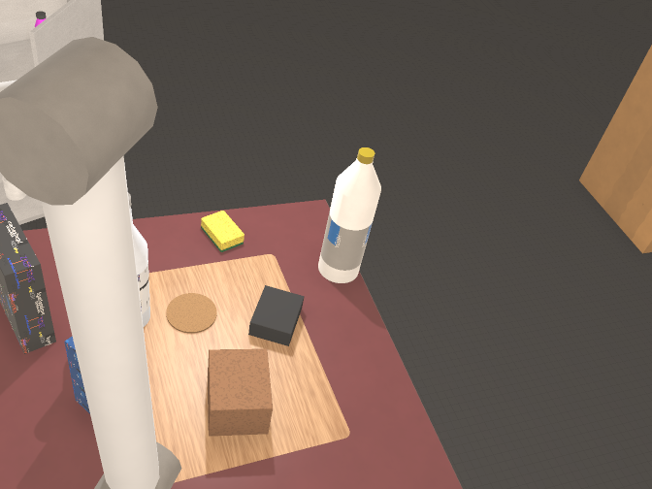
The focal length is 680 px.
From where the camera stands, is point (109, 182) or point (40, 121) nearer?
point (40, 121)

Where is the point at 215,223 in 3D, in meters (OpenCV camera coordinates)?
(-0.237, -0.045, 1.454)

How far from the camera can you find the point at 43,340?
1192 mm

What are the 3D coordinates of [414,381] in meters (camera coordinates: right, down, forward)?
(0.292, 0.453, 2.247)

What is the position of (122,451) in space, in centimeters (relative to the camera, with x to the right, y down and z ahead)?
(-23.3, 23.7, 77.0)

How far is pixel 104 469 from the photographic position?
828 mm

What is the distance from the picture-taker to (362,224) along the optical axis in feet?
4.316

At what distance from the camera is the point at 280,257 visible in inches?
57.27

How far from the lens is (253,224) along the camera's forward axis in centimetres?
151.4

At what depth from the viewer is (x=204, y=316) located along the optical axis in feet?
4.279

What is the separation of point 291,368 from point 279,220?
15.75 inches

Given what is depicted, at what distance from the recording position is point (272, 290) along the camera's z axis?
52.44 inches

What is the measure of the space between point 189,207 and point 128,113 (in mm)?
2215

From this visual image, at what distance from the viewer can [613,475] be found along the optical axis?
6.939 ft

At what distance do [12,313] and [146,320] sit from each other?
0.773 ft

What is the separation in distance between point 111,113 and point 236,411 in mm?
712

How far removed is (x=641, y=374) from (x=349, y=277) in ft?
4.948

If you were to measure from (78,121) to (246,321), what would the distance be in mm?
897

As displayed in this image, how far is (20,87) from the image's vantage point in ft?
1.472
